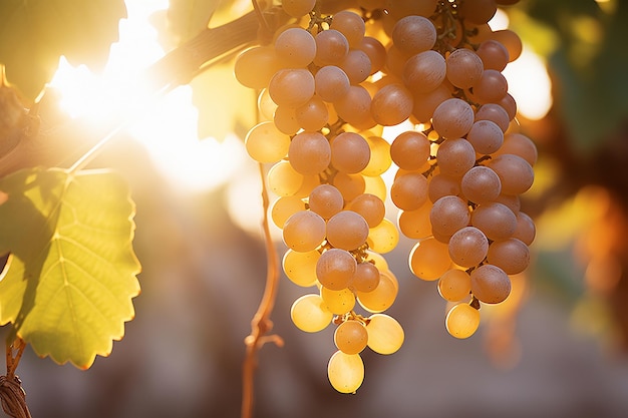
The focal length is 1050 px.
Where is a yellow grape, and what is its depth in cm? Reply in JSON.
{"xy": [266, 142], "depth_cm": 40.4}
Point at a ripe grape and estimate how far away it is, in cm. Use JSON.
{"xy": [304, 231], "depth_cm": 38.3}
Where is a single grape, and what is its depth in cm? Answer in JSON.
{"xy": [513, 173], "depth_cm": 40.2}
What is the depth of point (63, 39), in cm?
40.5
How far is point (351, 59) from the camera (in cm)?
39.7
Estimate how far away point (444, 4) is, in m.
0.408
